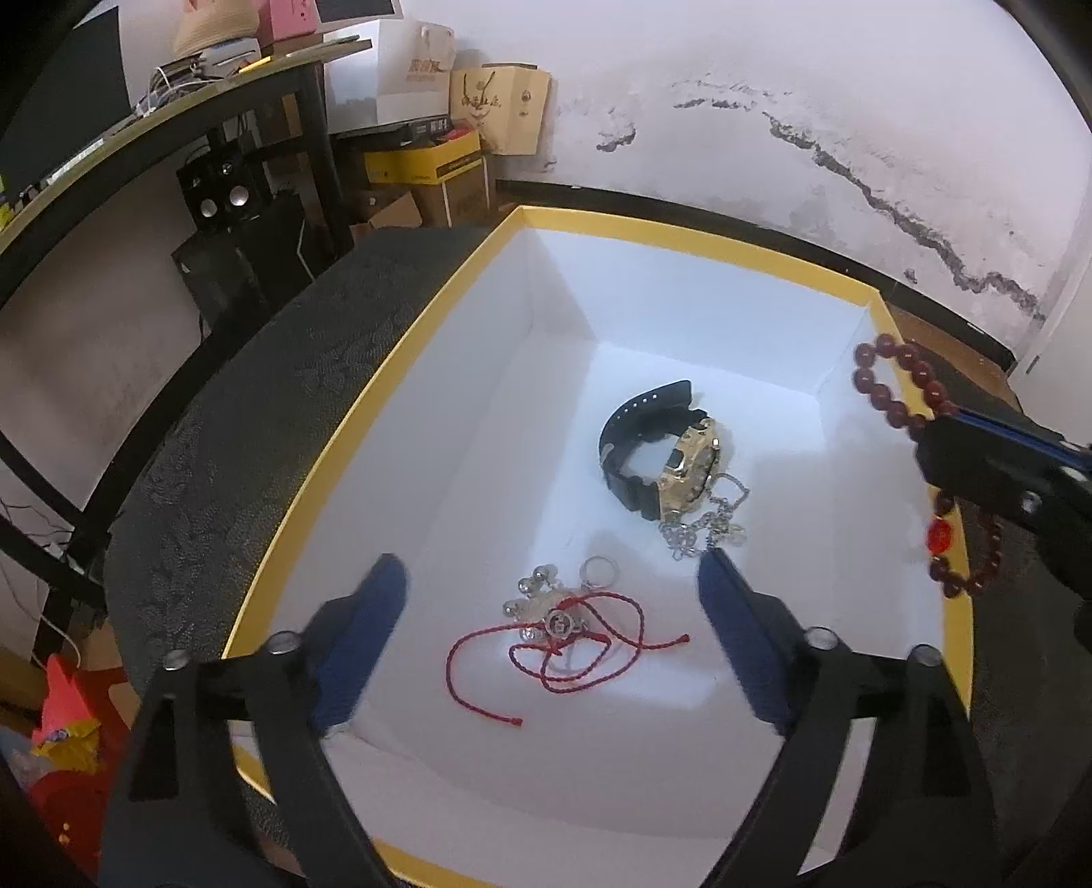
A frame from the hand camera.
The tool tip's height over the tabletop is 8.2 cm.
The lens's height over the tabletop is 20.8 cm.
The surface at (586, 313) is 2.9 cm above the tabletop.
